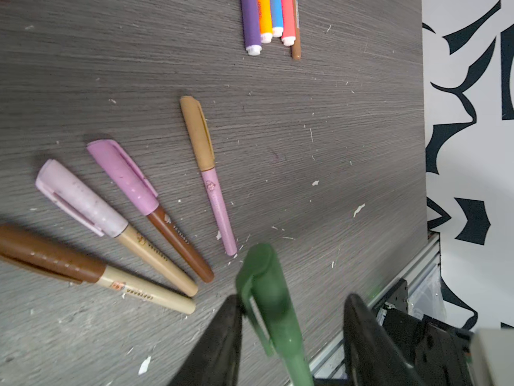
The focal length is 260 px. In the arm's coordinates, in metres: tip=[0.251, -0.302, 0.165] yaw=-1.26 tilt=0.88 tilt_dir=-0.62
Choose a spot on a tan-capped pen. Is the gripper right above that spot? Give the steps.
Tan-capped pen: at (20, 247)
Going straight down, the gripper lands at: (289, 312)
Offset right in the image ≈ -0.071 m
Offset up in the image ≈ 0.008 m
Image right, in the arm's axes = (cos(yaw), sin(yaw)) = (cos(-1.26), sin(-1.26)) = (0.306, -0.952)
Image up, in the arm's axes = (-sin(yaw), cos(yaw)) = (0.952, 0.306)
Move = offset right × image right + offset up × image up = -0.071 × (0.306, -0.952) + 0.008 × (0.952, 0.306) = (-0.014, 0.070) m
Target = tip + move = (0.251, -0.302) + (-0.014, 0.070) = (0.237, -0.232) m
Distance to move = √((-0.014)² + 0.070²) = 0.071 m
Lined up (within 0.02 m)? 0.071 ≥ 0.02, so no
